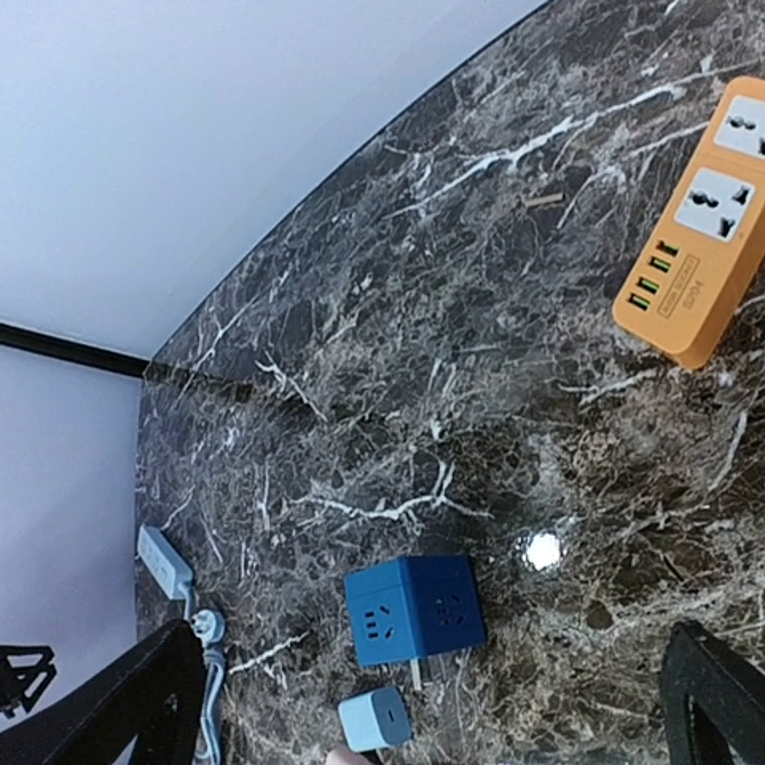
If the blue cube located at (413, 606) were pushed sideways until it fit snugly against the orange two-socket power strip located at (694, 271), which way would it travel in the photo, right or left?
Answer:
right
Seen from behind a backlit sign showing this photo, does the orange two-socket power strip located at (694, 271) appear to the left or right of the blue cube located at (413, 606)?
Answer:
left
